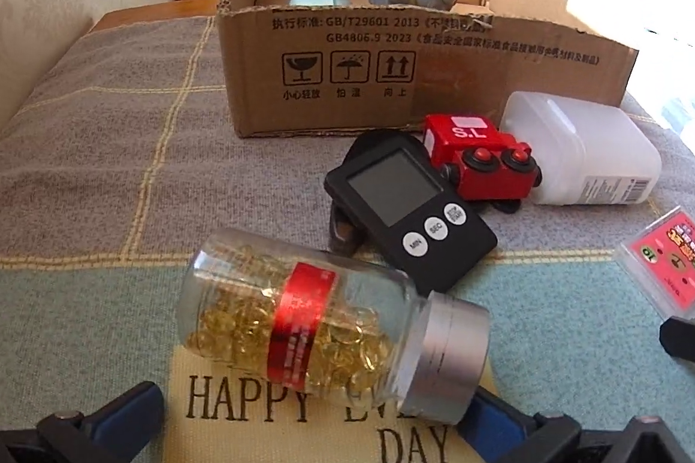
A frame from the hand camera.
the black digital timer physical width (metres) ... 0.071
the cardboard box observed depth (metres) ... 0.209
